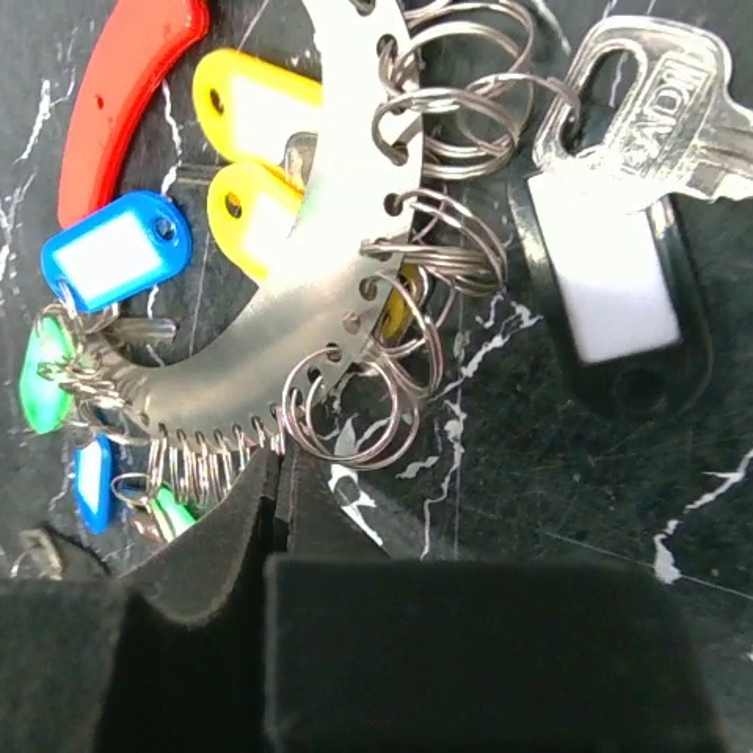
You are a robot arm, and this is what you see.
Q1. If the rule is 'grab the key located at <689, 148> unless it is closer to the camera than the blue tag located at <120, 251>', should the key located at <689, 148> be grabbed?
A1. No

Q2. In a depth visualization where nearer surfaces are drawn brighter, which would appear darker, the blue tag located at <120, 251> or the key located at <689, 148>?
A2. The blue tag

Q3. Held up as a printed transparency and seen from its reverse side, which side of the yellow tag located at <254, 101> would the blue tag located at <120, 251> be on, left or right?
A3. Right

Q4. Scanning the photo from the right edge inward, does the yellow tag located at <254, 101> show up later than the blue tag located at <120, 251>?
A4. No

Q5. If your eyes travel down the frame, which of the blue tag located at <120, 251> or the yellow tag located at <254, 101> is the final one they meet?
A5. The blue tag

